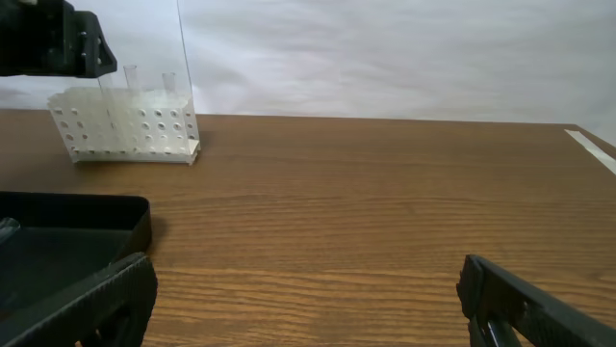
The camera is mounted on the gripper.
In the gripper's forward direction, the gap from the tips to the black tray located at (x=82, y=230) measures 165 mm.
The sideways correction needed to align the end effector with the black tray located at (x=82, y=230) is 257 mm to the left.
